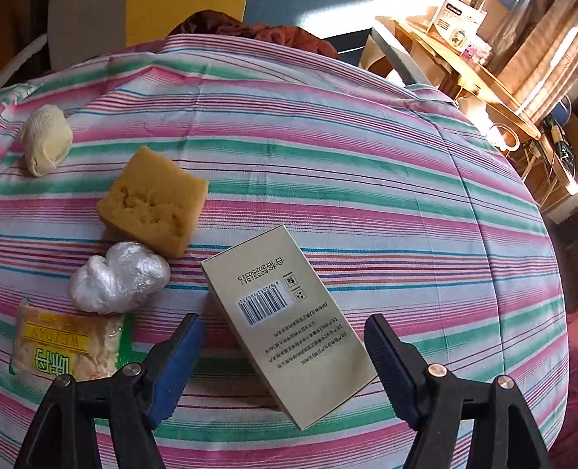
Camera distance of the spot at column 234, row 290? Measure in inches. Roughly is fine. 5 inches
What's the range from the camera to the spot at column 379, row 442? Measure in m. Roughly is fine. 0.13 meters
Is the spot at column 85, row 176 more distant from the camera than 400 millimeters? Nope
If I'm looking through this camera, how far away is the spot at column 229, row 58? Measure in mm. 261 millimeters
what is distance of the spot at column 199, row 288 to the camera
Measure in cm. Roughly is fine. 17 centimeters
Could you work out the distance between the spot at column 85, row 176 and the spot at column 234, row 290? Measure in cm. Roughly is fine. 19 centimeters
